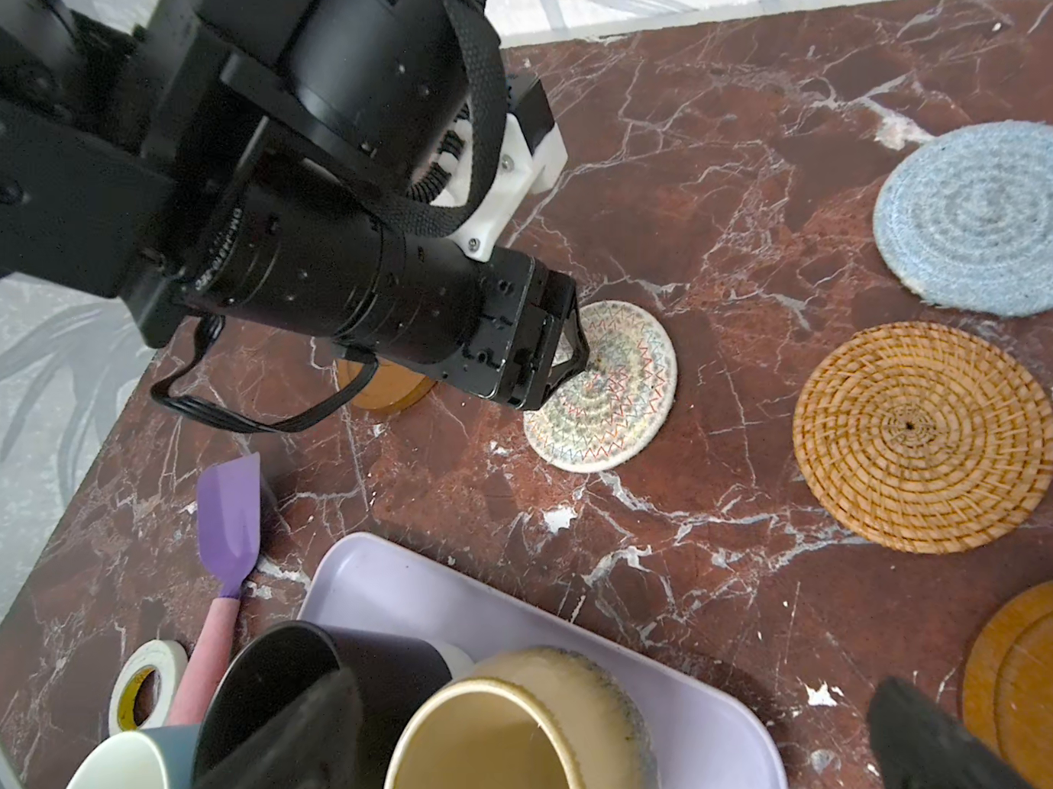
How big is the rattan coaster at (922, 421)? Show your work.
True size ≈ 10.5 cm
Edge pixels: (892, 547), (957, 330)
Size in the image = √((957 - 892)² + (547 - 330)²) = 227 px
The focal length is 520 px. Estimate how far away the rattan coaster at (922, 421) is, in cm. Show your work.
Depth = focal length · true size / size in the image = 520 · 10.5 / 227 = 24.1 cm
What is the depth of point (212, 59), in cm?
12.9
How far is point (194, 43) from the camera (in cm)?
12.6
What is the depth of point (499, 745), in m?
0.23
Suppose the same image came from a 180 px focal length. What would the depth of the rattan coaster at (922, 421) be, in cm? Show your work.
Depth = focal length · true size / size in the image = 180 · 10.5 / 227 = 8.3 cm
